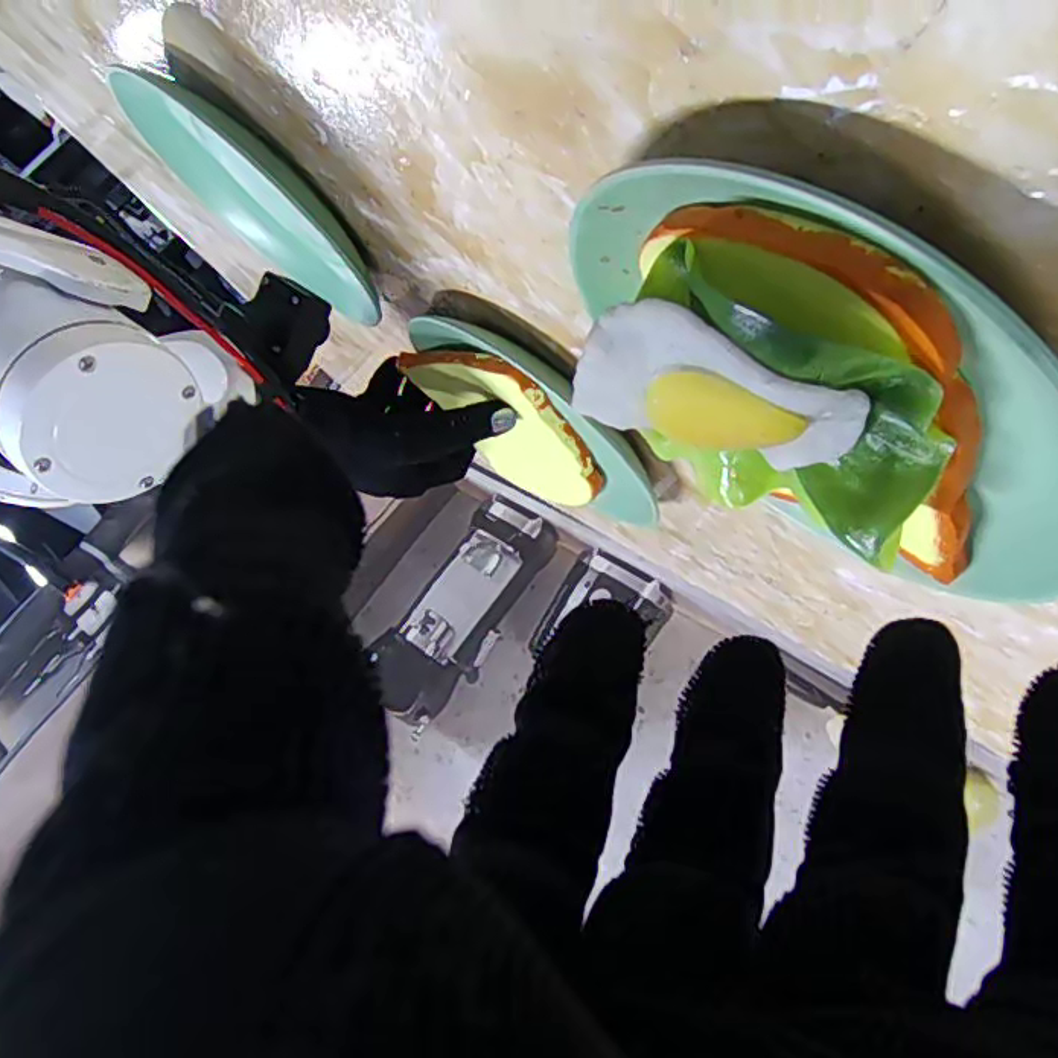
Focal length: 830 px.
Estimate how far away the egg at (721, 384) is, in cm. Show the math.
Actual span ≈ 7.6 cm
Edges: (585, 350), (864, 421)
Apparent span = sqrt((864 - 585)^2 + (421 - 350)^2) = 288 px
Depth = focal length * actual span / apparent span = 830 * 7.6 / 288 = 21.9 cm
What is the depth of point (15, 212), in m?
0.331
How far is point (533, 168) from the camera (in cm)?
27.1
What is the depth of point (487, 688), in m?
0.731
